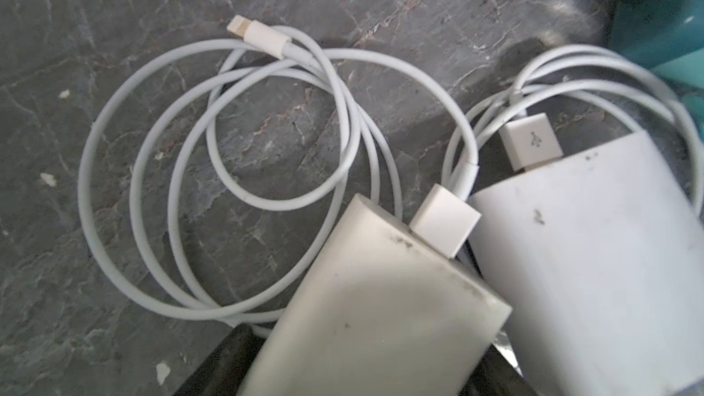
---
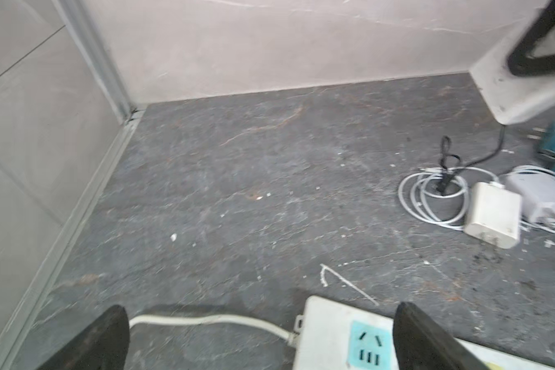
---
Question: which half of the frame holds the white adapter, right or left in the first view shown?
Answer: Right

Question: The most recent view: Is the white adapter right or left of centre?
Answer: Right

